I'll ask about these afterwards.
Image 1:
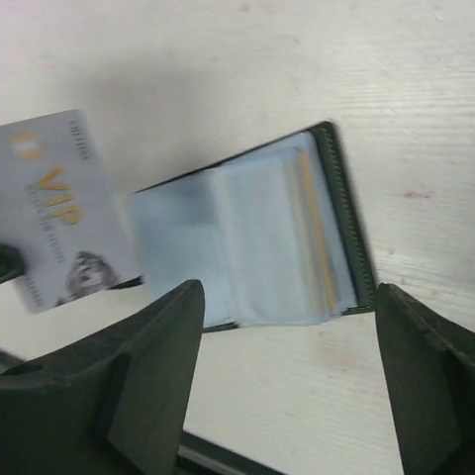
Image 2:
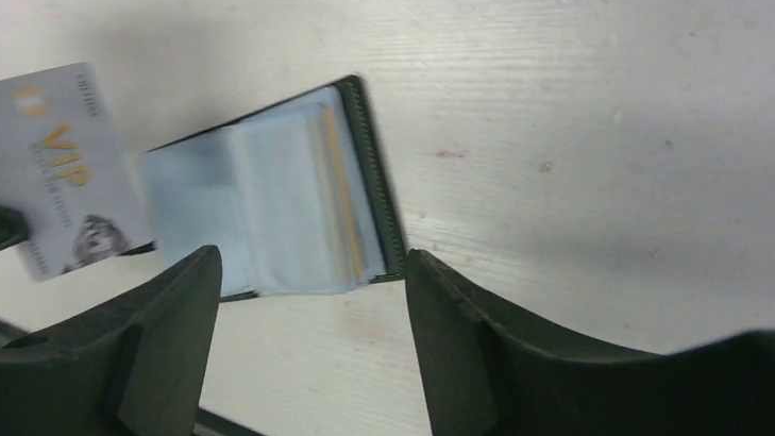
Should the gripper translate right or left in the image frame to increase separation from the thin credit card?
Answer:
right
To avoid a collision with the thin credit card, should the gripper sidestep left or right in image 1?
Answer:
right
